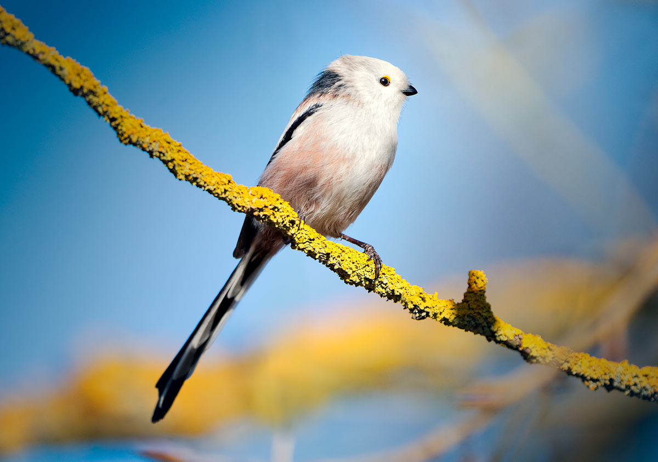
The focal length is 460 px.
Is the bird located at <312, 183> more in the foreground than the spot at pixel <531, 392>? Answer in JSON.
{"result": true}
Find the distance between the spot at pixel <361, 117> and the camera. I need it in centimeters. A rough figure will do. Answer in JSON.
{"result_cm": 15}
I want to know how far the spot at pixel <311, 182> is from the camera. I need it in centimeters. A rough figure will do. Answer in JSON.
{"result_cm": 14}
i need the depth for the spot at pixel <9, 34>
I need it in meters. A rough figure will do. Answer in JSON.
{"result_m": 0.09}
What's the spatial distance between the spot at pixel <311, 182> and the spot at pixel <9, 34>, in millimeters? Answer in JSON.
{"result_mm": 80}
